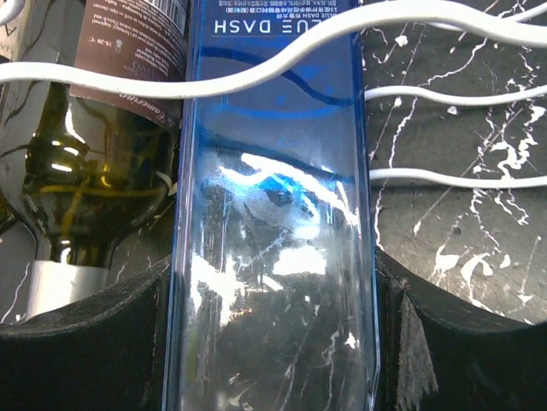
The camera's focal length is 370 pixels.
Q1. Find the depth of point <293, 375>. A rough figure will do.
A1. Approximately 4 inches

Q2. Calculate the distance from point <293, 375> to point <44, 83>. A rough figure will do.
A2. Approximately 6 inches

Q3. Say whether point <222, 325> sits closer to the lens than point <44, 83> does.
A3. Yes

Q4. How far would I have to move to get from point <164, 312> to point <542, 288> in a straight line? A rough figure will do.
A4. Approximately 6 inches

